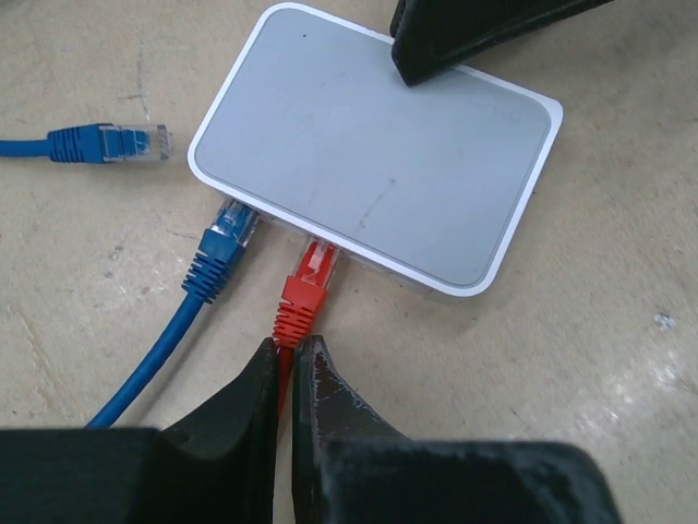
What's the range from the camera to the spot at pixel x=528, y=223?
6.5in
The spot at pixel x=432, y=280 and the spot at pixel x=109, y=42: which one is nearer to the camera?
the spot at pixel x=432, y=280
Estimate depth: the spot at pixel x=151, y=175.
6.7in
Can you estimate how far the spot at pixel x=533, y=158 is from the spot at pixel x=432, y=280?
1.9in
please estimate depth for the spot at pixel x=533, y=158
5.7in
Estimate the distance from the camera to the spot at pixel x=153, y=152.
6.4in
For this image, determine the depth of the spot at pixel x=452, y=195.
5.6in
